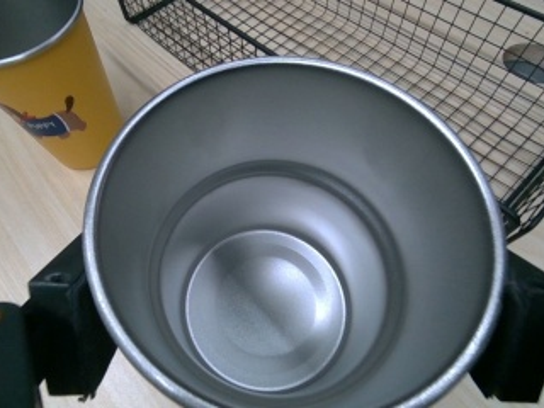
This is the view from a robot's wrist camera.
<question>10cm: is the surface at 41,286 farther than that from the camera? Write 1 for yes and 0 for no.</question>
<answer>0</answer>
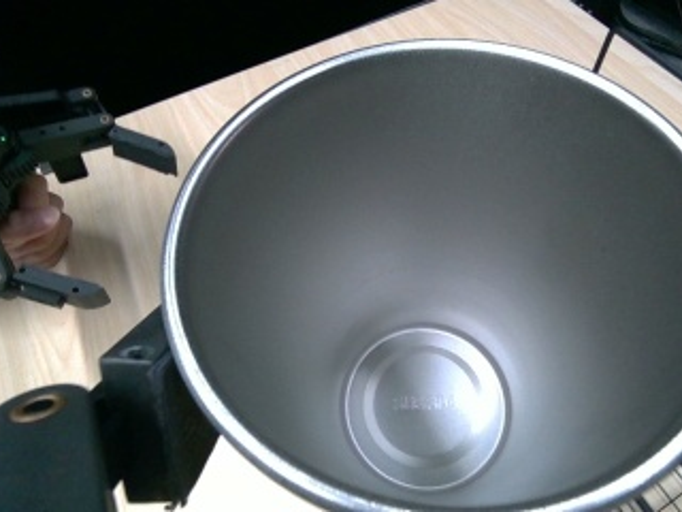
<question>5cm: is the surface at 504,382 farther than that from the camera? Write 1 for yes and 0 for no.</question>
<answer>1</answer>
